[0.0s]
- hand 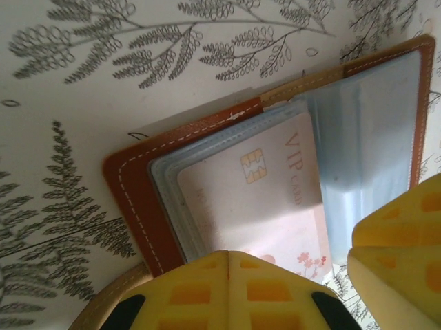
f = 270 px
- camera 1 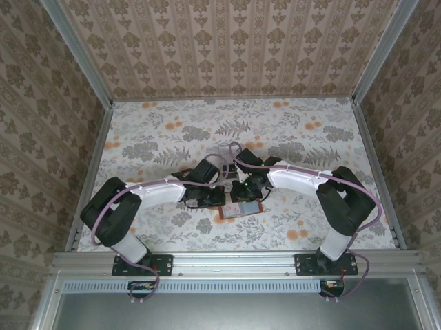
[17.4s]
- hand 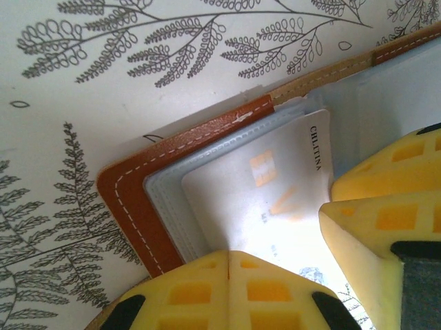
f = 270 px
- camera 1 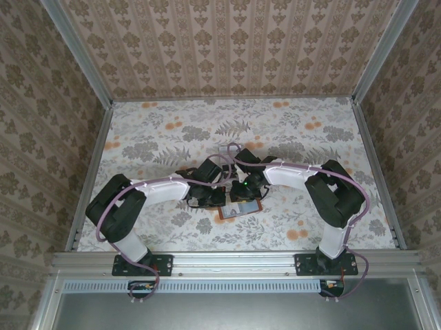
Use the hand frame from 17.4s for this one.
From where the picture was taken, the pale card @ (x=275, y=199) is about 9.5 cm away.
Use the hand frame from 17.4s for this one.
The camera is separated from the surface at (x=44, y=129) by 6.4 cm.
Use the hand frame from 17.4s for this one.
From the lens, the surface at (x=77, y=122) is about 6.7 cm away.
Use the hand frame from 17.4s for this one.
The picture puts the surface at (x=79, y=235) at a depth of 7.6 cm.
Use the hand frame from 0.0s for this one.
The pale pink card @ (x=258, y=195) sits 9.8 cm from the camera.
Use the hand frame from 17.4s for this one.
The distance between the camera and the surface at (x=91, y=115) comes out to 6.7 cm.
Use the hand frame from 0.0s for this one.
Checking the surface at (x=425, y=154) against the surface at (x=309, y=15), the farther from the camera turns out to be the surface at (x=425, y=154).
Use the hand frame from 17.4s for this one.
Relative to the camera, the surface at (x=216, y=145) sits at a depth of 8.1 cm.
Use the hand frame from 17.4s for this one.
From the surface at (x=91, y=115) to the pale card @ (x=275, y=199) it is 6.4 cm.
